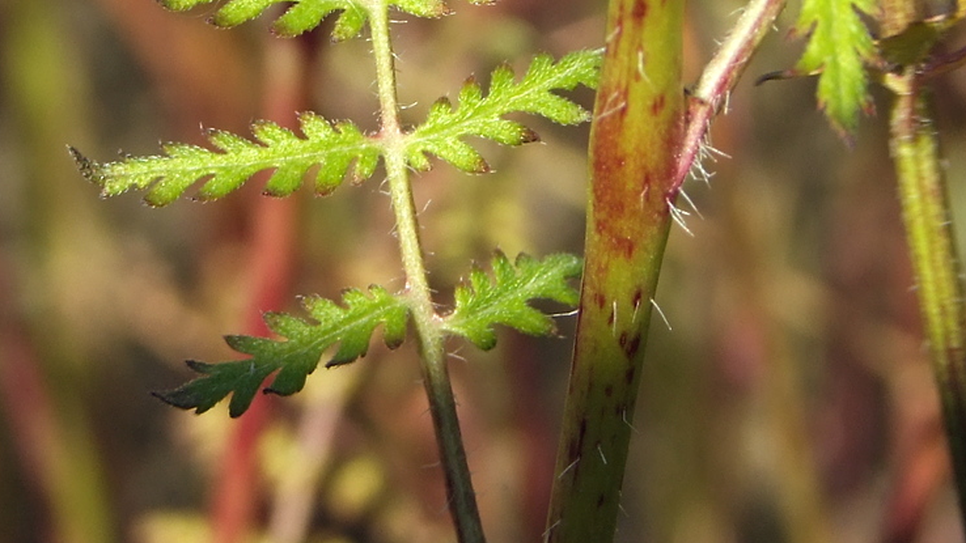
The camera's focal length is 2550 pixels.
Prompt: Can you tell how far pixel (919, 58) is from the camera (m)?
Response: about 0.160m

Prompt: What's the range from the camera to the hairy green stem at pixel (939, 221) (m)?
Response: about 0.165m

Prompt: Give me the range from the camera to the fern-like green leaf at pixel (242, 162). In m, please.
Response: about 0.163m

Prompt: What's the z-distance of pixel (840, 35) from the camera (m)?
Response: about 0.151m

Prompt: Depth to pixel (604, 442), please. In m, please.
Response: about 0.154m

Prompt: I want to know how far the fern-like green leaf at pixel (242, 162) is from the hairy green stem at pixel (939, 221). In m, please.
Response: about 0.045m

Prompt: Tell me how far into the scene pixel (634, 217) sits, measured from the camera. In m, please.
Response: about 0.153m

